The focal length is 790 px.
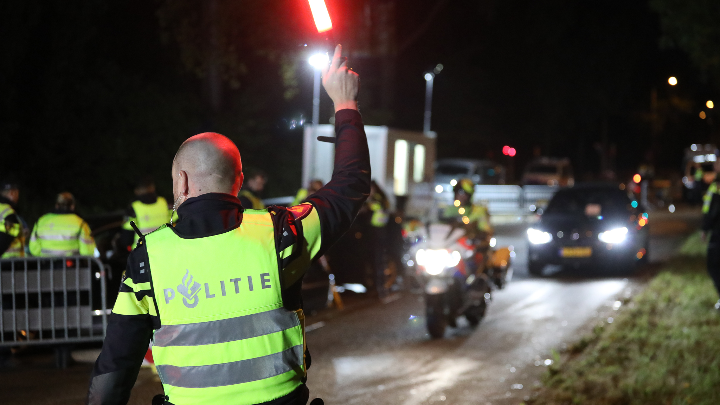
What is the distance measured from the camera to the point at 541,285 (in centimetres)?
1274

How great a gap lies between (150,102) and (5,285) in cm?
1547

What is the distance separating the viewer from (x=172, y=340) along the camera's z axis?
2.41m

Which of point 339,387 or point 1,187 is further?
point 1,187

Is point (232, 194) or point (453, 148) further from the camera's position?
point (453, 148)

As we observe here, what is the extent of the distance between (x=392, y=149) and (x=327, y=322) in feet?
50.2

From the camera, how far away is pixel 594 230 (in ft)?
44.8

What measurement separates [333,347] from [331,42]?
583 cm

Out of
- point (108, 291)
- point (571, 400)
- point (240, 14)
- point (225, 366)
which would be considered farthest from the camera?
point (240, 14)

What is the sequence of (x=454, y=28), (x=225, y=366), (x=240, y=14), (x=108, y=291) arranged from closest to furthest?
(x=225, y=366) → (x=108, y=291) → (x=240, y=14) → (x=454, y=28)

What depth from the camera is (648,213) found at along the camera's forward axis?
1216 inches

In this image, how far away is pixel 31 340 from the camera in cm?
707

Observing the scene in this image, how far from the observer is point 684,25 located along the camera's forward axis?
18.1 meters

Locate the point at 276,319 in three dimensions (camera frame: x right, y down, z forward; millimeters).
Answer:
(-259, 362, 2436)

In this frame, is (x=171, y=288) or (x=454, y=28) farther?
(x=454, y=28)

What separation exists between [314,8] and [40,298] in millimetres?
5521

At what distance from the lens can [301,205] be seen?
2662mm

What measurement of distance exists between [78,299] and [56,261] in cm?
54

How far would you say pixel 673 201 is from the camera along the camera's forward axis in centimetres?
3925

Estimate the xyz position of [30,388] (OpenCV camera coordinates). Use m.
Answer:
(-2.78, 1.57, 6.64)

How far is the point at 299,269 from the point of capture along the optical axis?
8.29ft

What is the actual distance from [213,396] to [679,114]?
58161 millimetres

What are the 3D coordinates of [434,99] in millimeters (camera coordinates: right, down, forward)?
(4235, -5857, 44906)
